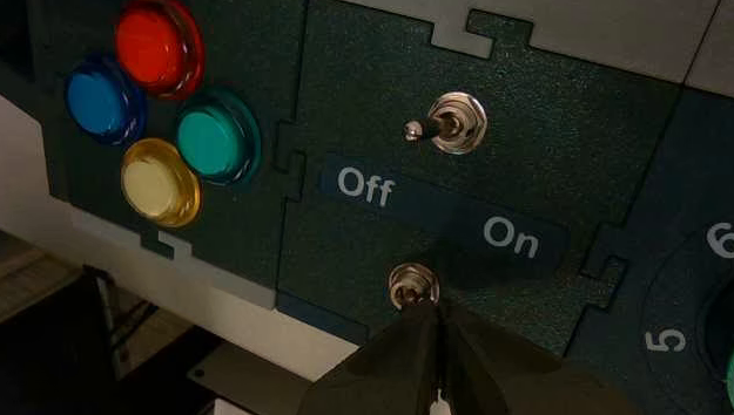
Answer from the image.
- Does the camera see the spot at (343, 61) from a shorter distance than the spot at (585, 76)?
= No
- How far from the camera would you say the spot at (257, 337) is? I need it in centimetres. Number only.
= 31.7
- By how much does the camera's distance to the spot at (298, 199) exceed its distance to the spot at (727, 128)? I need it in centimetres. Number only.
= 5.6
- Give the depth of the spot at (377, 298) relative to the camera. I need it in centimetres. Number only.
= 16.6
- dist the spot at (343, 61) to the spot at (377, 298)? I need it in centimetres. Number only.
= 7.6
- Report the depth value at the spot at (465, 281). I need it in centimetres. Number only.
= 15.1
